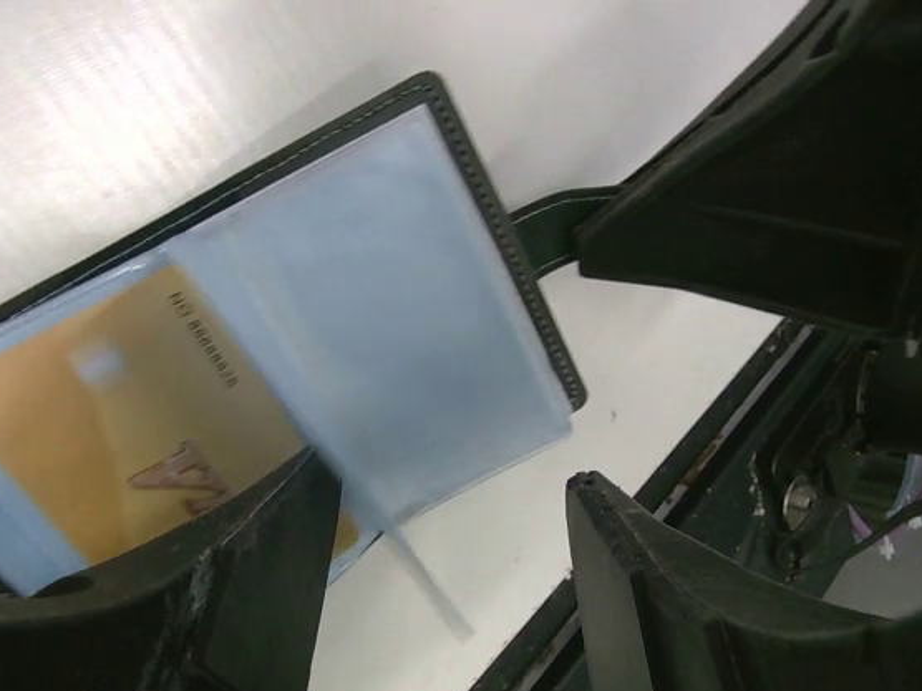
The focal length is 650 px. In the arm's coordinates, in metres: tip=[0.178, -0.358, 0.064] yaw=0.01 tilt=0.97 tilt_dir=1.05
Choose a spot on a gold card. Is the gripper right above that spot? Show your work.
Gold card: pixel (130, 415)
Where the gripper would land: (395, 470)
Gap right in the picture: about -0.061 m
Gap up in the picture: about 0.018 m
Picture right, in the arm's axes = (cos(yaw), sin(yaw)) = (cos(0.01), sin(0.01)) = (1.000, 0.010)
Picture up, in the arm's axes = (-sin(yaw), cos(yaw)) = (-0.010, 1.000)
Move = gap right * picture right + gap up * picture up = -0.061 * (1.000, 0.010) + 0.018 * (-0.010, 1.000) = (-0.061, 0.017) m
Target = tip + move = (0.178, -0.358) + (-0.061, 0.017) = (0.117, -0.341) m
Length of the move = sqrt((-0.061)^2 + 0.017^2) = 0.063 m
Lined up (within 0.02 m)? 0.063 >= 0.02, so no
